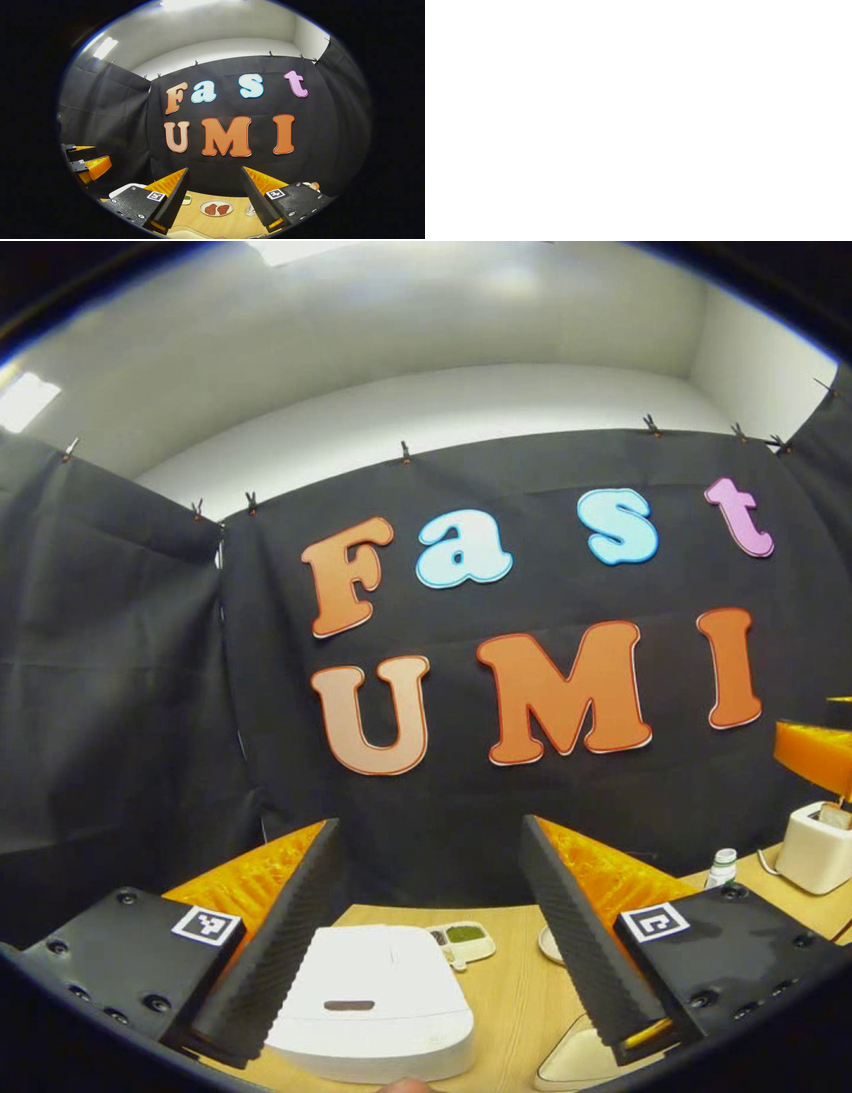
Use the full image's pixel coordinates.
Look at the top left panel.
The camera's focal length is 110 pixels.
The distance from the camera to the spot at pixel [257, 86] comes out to 0.728m.
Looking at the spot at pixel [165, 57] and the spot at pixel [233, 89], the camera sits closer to the spot at pixel [233, 89].
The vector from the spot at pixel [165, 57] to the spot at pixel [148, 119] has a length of 1.405m.
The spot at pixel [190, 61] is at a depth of 1.227m.
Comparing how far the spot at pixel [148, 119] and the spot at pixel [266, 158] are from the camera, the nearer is the spot at pixel [266, 158].
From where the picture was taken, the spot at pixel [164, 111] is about 0.961m away.
